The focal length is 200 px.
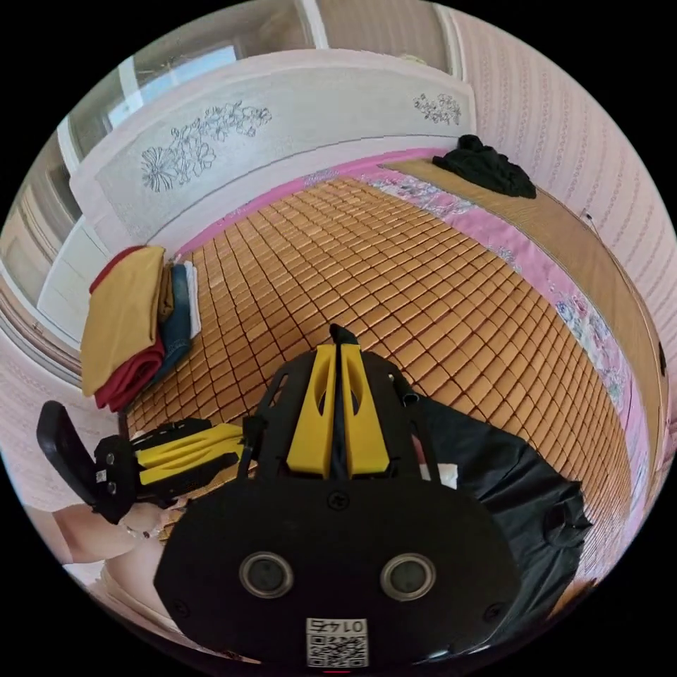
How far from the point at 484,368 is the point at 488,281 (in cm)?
15.3

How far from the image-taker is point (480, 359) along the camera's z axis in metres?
0.204

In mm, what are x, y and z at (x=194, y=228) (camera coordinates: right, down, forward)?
(-407, -326, 409)

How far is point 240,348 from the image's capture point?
0.837 ft

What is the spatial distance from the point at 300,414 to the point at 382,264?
275mm

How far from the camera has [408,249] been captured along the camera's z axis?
0.301m

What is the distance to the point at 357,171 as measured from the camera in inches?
19.17

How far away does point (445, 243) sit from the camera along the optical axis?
297mm

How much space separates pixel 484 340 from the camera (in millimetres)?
214

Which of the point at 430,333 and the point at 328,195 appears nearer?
the point at 430,333

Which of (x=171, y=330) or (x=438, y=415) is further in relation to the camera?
(x=171, y=330)

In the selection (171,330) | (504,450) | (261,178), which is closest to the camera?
(504,450)

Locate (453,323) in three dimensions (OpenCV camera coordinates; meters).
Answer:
(0.147, -0.028, 0.230)

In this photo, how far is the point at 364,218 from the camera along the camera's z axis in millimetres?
353

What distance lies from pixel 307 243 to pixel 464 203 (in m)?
0.412

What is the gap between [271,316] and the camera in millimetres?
270

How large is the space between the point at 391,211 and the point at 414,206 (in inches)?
2.56

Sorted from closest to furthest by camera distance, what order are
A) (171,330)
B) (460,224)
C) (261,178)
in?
1. (171,330)
2. (460,224)
3. (261,178)

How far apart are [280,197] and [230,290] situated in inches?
13.84

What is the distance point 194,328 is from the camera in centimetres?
28.1

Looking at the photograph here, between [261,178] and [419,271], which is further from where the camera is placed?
[261,178]

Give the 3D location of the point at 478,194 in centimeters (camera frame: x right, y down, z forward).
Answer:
(39.9, -43.1, 38.3)

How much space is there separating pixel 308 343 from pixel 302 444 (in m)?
0.188
